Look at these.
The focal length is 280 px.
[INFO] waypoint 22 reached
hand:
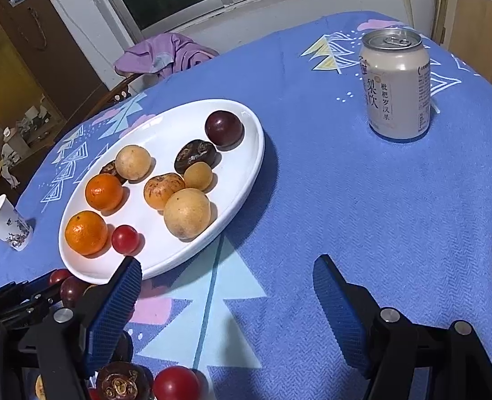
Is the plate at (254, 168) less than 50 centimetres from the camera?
yes
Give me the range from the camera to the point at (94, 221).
approx. 24.9 centimetres
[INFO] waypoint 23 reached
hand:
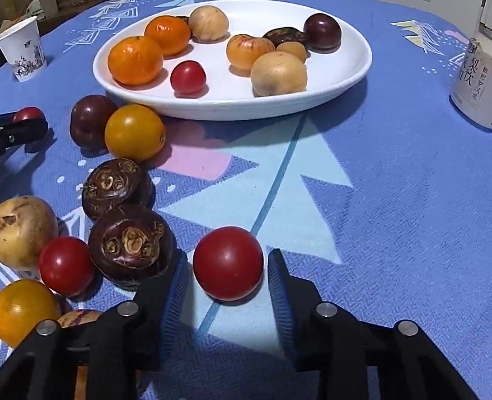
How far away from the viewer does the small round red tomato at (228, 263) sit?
approx. 10.7 centimetres
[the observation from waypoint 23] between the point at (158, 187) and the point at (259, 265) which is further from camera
the point at (158, 187)
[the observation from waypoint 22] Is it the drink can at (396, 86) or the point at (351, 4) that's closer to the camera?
the drink can at (396, 86)
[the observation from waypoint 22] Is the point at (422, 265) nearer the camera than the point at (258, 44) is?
yes
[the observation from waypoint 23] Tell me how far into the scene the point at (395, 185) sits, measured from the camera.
approx. 15.9 centimetres
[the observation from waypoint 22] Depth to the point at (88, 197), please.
approx. 28.3 centimetres
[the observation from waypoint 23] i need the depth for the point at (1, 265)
approx. 12.7 centimetres
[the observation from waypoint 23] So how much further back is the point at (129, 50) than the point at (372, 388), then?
approx. 9.0 centimetres
